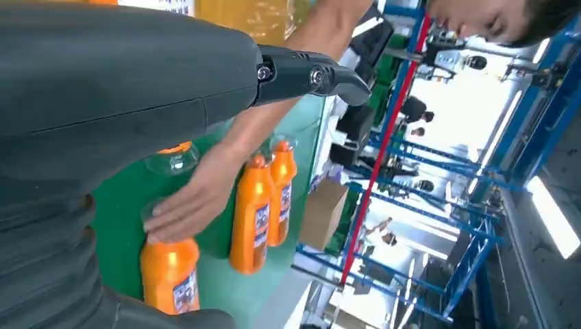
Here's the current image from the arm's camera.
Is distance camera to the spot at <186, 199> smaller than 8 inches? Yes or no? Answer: No.
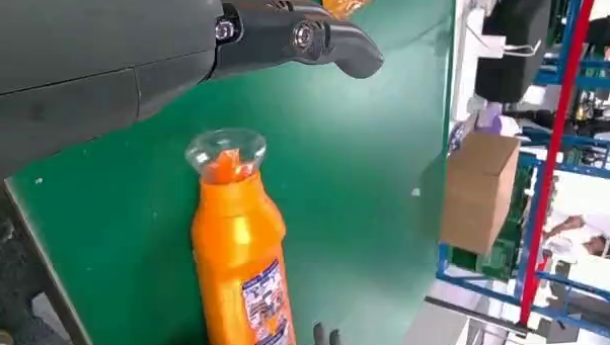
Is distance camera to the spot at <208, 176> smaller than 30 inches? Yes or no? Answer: Yes.
